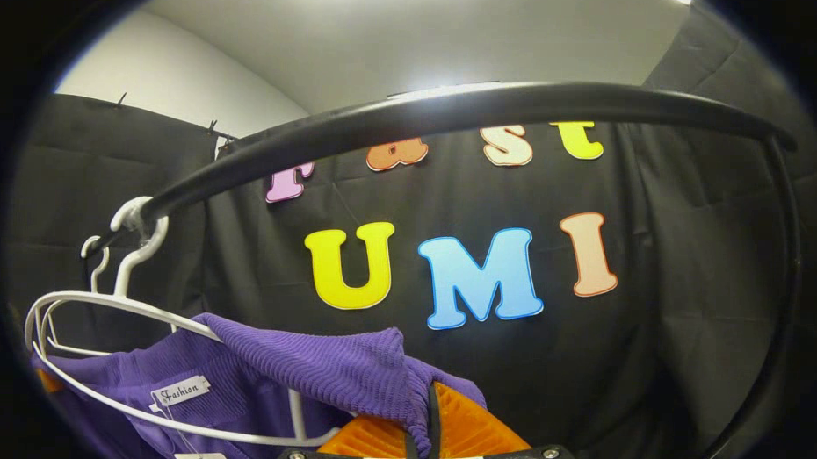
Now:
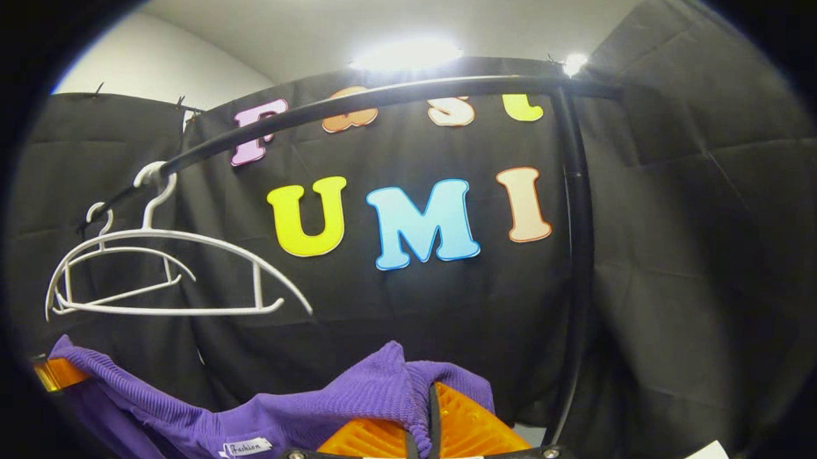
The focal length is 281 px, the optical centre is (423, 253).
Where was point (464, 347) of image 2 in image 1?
[519, 404]
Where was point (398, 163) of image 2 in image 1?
[452, 209]
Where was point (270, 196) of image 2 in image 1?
[308, 239]
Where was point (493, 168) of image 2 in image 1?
[555, 214]
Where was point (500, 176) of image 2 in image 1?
[563, 223]
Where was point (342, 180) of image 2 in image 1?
[389, 226]
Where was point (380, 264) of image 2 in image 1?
[432, 323]
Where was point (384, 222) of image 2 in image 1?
[437, 276]
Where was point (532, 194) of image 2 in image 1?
[598, 242]
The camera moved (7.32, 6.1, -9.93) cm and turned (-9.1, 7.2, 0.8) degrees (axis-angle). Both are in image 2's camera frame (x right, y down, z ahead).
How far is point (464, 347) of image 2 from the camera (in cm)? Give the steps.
In image 1: (519, 404)
Lens distortion: too large to triangulate
Depth ≈ 96.3 cm
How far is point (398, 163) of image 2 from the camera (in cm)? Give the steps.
In image 1: (452, 209)
Lens distortion: too large to triangulate
Depth ≈ 98.3 cm
